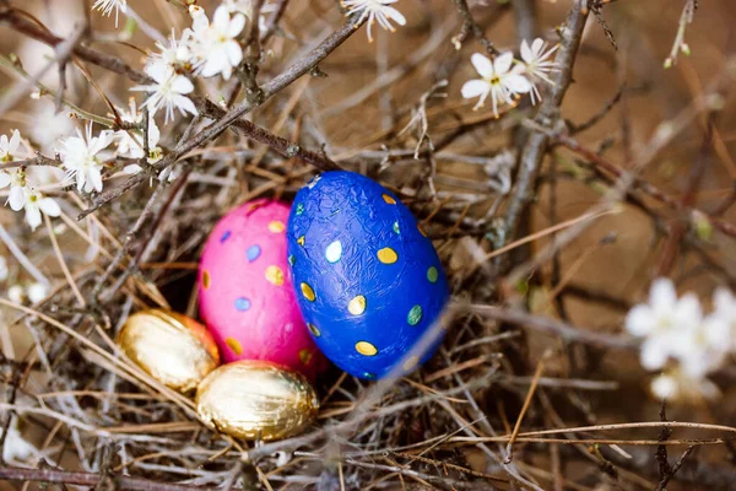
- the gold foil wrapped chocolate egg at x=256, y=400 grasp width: 2.0 cm
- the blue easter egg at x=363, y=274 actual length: 5.3 cm
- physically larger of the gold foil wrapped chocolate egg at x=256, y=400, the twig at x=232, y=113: The twig
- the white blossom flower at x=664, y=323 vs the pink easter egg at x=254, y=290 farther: The pink easter egg
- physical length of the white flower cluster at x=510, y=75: 2.6 cm
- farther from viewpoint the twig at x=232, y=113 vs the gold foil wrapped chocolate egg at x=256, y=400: The gold foil wrapped chocolate egg
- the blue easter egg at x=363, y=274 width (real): 3.6 cm
